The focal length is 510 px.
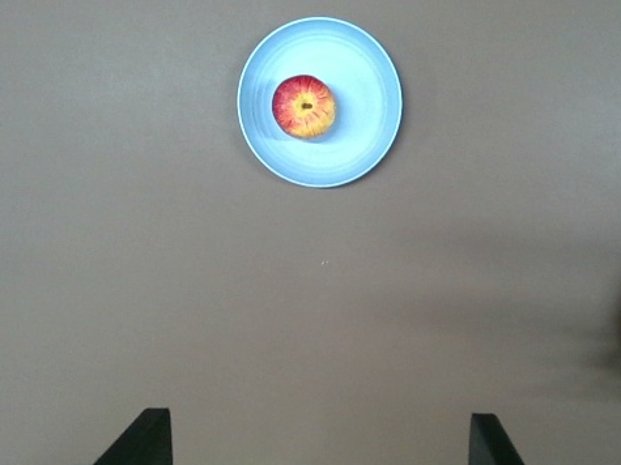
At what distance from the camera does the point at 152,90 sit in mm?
661

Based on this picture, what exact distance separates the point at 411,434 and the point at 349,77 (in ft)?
1.61

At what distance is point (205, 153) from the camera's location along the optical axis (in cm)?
66.6

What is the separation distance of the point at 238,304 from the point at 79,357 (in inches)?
9.56

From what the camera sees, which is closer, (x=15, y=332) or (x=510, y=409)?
(x=510, y=409)

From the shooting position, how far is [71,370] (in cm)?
73.6

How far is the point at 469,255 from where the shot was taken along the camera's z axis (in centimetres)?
65.0

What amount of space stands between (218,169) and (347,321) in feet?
0.86

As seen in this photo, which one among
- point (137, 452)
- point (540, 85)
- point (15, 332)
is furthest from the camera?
point (15, 332)

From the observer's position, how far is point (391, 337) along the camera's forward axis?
679 millimetres

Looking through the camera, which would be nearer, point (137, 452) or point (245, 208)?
point (137, 452)

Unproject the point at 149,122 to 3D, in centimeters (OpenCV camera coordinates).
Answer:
(-20.3, -14.0, 66.8)

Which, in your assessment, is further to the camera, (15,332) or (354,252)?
(15,332)

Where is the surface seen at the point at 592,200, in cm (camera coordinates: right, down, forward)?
(36.3, -4.2, 62.3)

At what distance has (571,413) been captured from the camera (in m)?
0.67

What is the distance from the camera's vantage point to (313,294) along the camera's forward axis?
681mm

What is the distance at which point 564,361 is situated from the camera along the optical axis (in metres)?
0.66

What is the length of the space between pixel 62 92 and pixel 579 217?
68.2 cm

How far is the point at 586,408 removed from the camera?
665mm

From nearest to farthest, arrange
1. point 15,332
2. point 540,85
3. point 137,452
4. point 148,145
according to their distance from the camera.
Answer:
point 137,452, point 540,85, point 148,145, point 15,332

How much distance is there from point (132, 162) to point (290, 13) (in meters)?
0.28

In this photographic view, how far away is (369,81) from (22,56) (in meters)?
0.44

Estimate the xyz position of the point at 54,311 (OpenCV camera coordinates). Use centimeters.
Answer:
(-35.2, 11.0, 72.4)
